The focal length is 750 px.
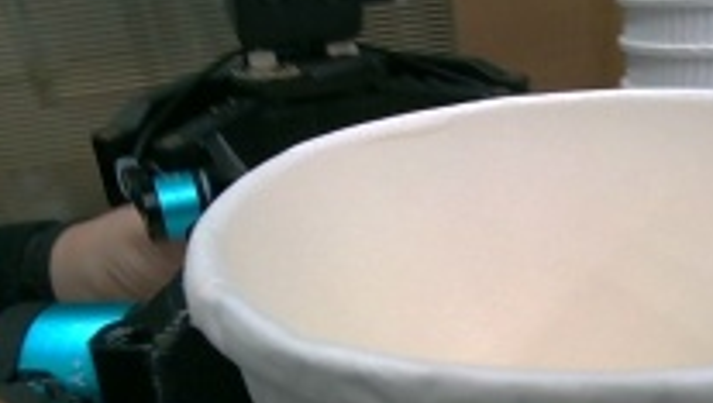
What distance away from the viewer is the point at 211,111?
22.8cm

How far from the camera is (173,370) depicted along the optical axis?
7.9cm

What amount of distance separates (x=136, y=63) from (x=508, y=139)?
2.718 metres

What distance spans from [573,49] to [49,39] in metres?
1.671

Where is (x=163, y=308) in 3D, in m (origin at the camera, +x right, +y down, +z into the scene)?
(-0.020, 0.012, 0.085)

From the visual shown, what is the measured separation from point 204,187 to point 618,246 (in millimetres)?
118

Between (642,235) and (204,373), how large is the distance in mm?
55

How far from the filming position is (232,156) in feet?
0.669

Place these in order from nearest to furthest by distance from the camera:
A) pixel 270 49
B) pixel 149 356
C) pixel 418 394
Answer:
pixel 418 394
pixel 149 356
pixel 270 49

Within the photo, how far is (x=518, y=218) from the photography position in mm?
95

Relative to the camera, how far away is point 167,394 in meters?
0.079

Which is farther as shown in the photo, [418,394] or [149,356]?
[149,356]

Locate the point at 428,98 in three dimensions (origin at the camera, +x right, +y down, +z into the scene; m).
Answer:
(0.024, -0.033, 0.249)

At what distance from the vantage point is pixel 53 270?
12.63 inches

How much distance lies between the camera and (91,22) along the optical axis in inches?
103.41

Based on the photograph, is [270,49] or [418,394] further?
[270,49]

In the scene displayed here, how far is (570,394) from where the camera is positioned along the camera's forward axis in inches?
1.74

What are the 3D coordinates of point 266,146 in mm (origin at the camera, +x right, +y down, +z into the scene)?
(-25, -16, 234)

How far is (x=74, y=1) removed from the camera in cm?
260.0

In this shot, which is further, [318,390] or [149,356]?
[149,356]

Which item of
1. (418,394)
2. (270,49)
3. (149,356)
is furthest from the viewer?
(270,49)
